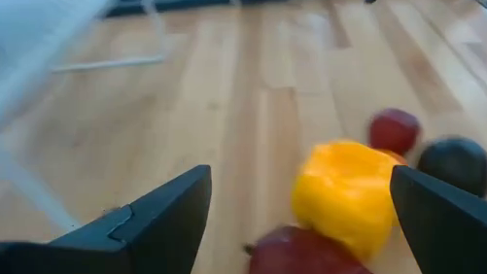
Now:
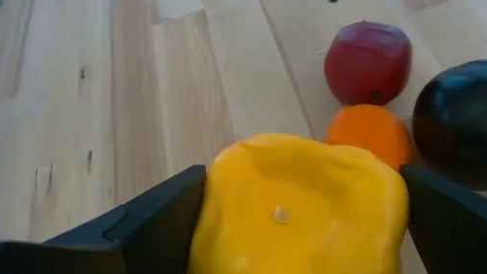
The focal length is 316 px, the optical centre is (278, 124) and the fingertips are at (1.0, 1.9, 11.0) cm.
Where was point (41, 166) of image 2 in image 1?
[180, 151]
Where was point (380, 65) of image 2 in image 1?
[400, 131]
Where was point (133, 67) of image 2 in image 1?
[245, 109]
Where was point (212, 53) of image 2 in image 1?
[296, 112]
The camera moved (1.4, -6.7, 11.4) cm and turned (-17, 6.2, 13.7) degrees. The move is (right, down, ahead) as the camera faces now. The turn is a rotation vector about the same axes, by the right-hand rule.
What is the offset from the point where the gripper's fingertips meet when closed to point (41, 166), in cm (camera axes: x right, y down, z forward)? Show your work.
In image 1: (180, 151)
Lens distortion: small
Corrected for the turn = (180, 151) rotated by (17, -6.2, -13.7) degrees = (139, 84)
Shift in x = 139 - 41 = 98 px
Pixels from centre = 139 - 278 = -139 px
Depth = (focal length × move right - pixels from centre × move ahead) / shift = (316 × 1.4 - (-139) × 11.4) / 98 = (442.4 - (-1584.6)) / 98 = 2027 / 98 = 20.7 cm
Right of the camera ≈ -15.7 cm
Down from the camera ≈ 2.8 cm
Offset = (right, down, depth) - fingertips = (-15.7, 2.8, 20.7) - (1.0, 1.9, 11.0) = (-16.7, 0.9, 9.7) cm
Is that point where the fingertips would close? no
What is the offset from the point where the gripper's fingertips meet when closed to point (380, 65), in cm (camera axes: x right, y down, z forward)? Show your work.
In image 1: (400, 131)
Lens distortion: small
Corrected for the turn = (400, 131) rotated by (17, -6.2, -13.7) degrees = (354, 11)
Shift in y = 11 - 65 = -54 px
Pixels from centre = 11 - 124 = -113 px
Depth = (focal length × move down - pixels from centre × move ahead) / shift = (316 × (-6.7) - (-113) × 11.4) / (-54) = (-2117.2 - (-1288.2)) / (-54) = -829 / (-54) = 15.4 cm
Right of the camera = (x - centre x) × depth / focal length = (380 - 278) × 15.4 / 316 = 5.0 cm
Down from the camera = (y - centre y) × depth / focal length = (65 - 124) × 15.4 / 316 = -2.9 cm
Offset = (right, down, depth) - fingertips = (5.0, -2.9, 15.4) - (1.0, 1.9, 11.0) = (4.0, -4.8, 4.4) cm
Is that point where the fingertips would close? no
